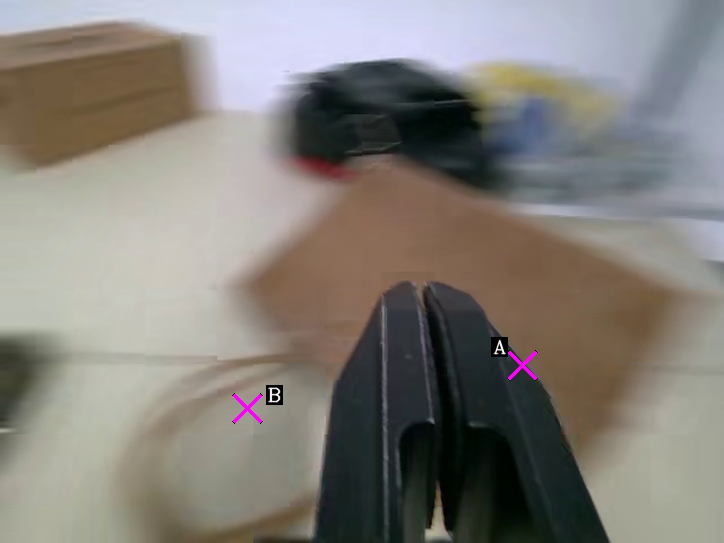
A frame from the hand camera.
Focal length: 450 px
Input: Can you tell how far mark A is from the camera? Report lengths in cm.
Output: 6.9
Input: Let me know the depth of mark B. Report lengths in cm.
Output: 21.7
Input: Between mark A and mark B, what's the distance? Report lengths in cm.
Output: 17.6
